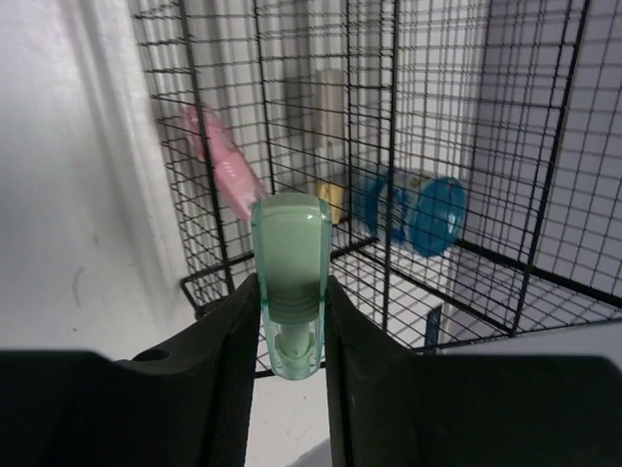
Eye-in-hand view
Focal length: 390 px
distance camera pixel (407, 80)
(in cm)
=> 37.9 cm.
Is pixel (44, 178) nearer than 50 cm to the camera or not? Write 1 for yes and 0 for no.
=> 1
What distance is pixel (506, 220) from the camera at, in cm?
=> 50.9 cm.
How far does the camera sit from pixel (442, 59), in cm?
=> 40.4 cm.
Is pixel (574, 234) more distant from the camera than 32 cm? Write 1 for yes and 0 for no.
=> 1
